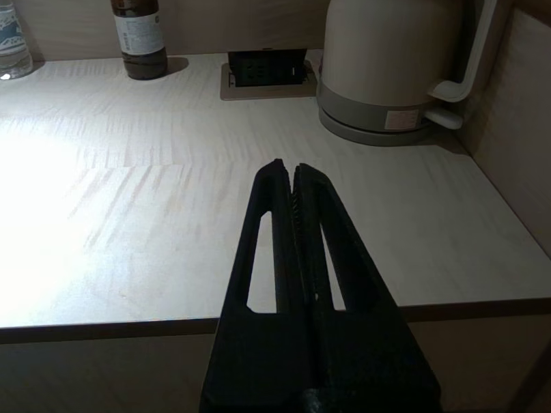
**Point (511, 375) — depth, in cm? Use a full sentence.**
As far as I can tell, point (511, 375) is 38.9 centimetres from the camera.

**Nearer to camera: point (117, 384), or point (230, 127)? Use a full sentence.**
Of point (117, 384) and point (230, 127), the camera is closer to point (117, 384).

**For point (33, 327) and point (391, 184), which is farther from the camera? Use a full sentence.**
Between point (33, 327) and point (391, 184), the more distant from the lens is point (391, 184).

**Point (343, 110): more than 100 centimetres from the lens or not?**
no

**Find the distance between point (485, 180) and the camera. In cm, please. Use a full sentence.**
The estimated depth of point (485, 180) from the camera is 44.7 centimetres.

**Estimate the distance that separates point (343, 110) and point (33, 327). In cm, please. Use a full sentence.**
The distance from point (343, 110) to point (33, 327) is 36.4 centimetres.

